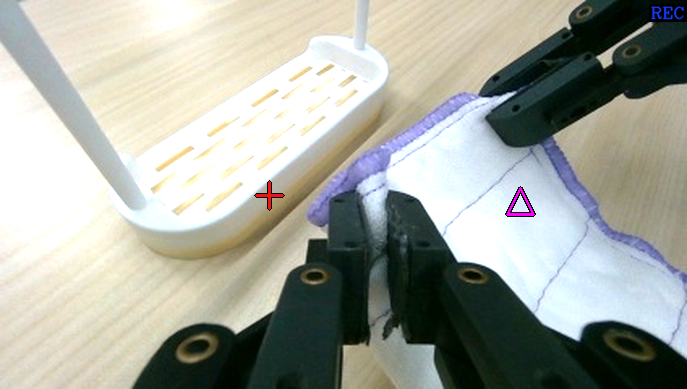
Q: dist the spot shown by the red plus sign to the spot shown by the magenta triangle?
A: Approx. 10.7 cm
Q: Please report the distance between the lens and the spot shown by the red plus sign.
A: Approx. 15.9 cm
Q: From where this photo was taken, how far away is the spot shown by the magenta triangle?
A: Approx. 14.2 cm
